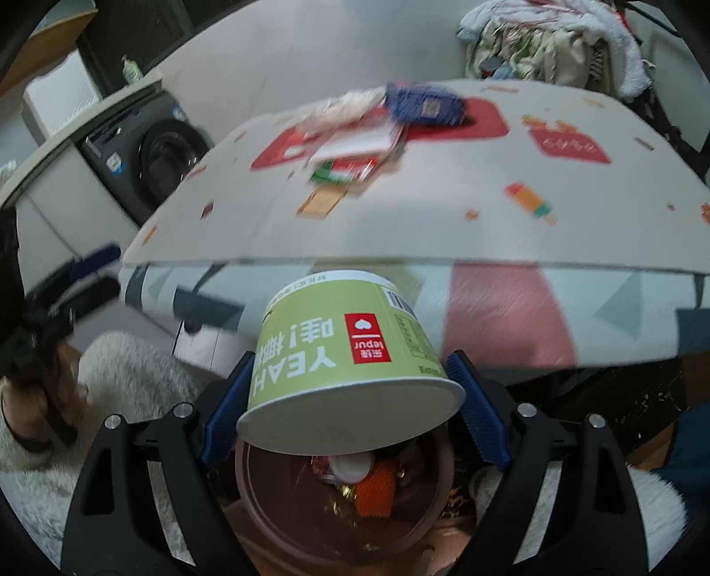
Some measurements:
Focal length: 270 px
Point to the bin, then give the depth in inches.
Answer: (x=266, y=509), 9.9 inches
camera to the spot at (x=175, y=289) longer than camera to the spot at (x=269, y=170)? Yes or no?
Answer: no
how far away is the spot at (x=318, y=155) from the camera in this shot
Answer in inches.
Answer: 10.9
